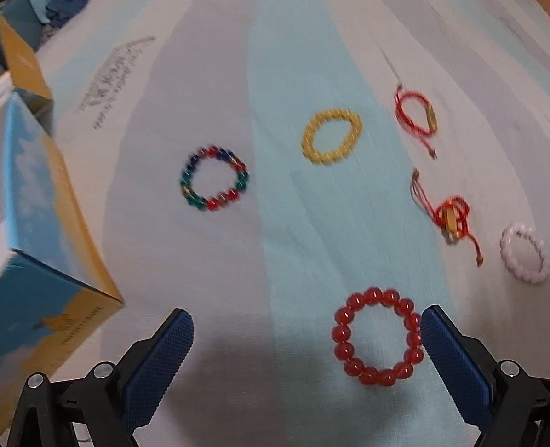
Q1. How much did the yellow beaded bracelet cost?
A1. The photo doesn't show what the yellow bracelet cost, so I can't tell.

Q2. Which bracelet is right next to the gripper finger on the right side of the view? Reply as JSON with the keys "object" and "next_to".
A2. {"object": "red beaded bracelet", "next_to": "right gripper finger"}

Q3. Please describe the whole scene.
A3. Several bracelets are spread out on a pale striped cloth, including red, yellow, white and multicoloured beaded ones and two red cord ones. A blue and yellow-orange box stands at the left edge. The two dark fingers of a gripper reach in from the bottom corners.

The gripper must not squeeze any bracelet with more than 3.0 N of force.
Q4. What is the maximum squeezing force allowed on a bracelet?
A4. The maximum squeezing force allowed is 3.0 N.

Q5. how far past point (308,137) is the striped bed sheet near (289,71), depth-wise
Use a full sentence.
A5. The striped bed sheet near (289,71) is more remote from the camera than point (308,137) by 5.5 centimetres.

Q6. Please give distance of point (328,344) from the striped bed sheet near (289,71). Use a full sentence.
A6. Going straight from point (328,344) to the striped bed sheet near (289,71) covers 30.6 centimetres.

